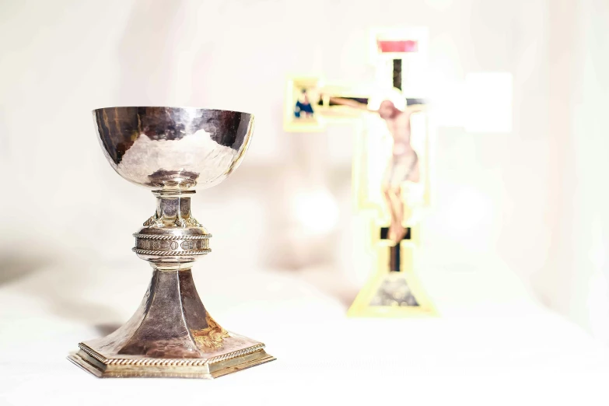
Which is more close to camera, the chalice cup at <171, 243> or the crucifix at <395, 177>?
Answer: the chalice cup
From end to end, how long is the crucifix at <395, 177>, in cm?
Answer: 25.0 centimeters
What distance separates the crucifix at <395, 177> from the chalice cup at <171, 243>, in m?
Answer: 0.252 meters
